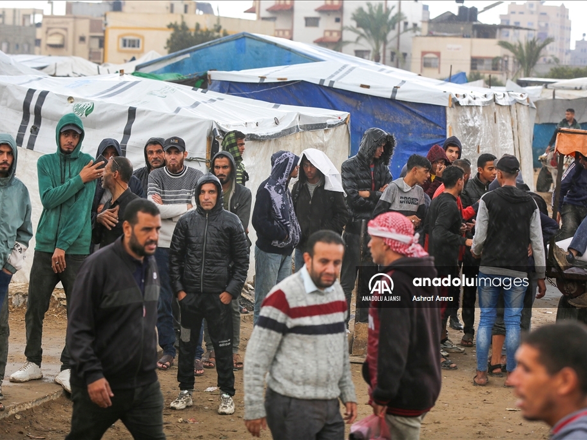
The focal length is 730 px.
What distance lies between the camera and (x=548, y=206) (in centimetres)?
1872

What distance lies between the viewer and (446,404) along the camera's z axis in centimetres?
645

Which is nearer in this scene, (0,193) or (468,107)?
(0,193)

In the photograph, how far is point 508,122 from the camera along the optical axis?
16.3 m

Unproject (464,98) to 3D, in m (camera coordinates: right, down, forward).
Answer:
(3.44, -2.46, 14.61)

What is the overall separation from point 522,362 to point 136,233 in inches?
87.9

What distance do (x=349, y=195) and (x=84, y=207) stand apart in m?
3.26

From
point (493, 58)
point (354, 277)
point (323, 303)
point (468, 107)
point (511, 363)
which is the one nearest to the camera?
point (323, 303)

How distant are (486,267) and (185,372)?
2895 millimetres

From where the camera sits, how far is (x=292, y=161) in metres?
7.01

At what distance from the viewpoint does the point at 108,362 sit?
12.6 feet

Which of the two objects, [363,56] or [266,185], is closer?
[266,185]

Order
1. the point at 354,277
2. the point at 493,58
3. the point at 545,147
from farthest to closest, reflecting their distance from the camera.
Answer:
the point at 493,58 > the point at 545,147 > the point at 354,277

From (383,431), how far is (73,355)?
164 centimetres

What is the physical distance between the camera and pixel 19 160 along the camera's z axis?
9.08 metres

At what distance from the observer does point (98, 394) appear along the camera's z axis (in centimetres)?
372

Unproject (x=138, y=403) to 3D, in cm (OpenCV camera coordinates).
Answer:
(-84, 99, 394)

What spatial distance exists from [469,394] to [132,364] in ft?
12.6

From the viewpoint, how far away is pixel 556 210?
8.14 metres

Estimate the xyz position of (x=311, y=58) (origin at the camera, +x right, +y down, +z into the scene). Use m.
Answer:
(0.48, -4.27, 19.18)

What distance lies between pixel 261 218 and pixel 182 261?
1.21m

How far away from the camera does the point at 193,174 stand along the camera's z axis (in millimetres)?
6896

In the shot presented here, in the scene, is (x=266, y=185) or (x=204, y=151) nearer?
(x=266, y=185)
